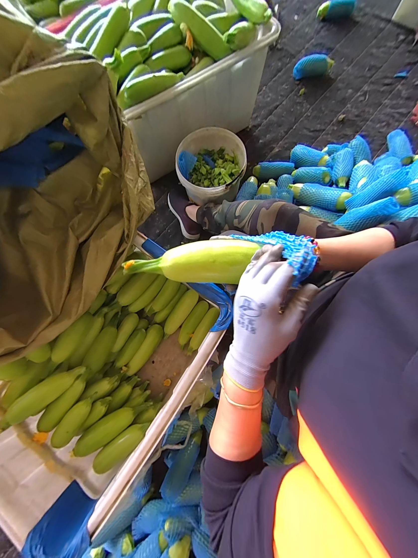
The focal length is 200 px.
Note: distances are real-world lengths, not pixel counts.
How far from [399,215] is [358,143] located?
420 mm

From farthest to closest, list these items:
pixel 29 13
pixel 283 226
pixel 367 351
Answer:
pixel 29 13 → pixel 283 226 → pixel 367 351

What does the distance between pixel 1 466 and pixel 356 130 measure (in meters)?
1.785

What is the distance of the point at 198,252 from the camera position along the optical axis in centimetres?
31.0

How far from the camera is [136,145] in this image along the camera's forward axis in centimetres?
51.1

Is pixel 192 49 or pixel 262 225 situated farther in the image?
pixel 192 49

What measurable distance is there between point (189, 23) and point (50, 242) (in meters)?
0.831

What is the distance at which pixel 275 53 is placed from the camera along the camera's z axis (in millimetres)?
1084

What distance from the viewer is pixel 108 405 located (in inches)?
25.45

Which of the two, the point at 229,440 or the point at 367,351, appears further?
the point at 229,440

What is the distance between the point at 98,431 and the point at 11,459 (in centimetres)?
19.4

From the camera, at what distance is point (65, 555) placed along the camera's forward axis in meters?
0.414

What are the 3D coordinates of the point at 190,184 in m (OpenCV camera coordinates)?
(-0.066, -0.332, 0.699)

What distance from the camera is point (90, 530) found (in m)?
0.418

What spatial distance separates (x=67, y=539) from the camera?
0.446 m

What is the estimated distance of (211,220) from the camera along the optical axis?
2.329 feet

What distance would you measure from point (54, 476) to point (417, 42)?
2.338m

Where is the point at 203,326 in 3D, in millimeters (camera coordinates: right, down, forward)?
(-21, 183, 763)

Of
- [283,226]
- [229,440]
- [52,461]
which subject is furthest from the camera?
[52,461]

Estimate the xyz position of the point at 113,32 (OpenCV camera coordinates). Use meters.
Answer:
(-0.319, -0.825, 0.668)

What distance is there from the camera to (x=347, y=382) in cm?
20.7

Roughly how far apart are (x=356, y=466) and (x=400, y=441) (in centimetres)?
3.9

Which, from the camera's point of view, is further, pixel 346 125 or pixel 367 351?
pixel 346 125
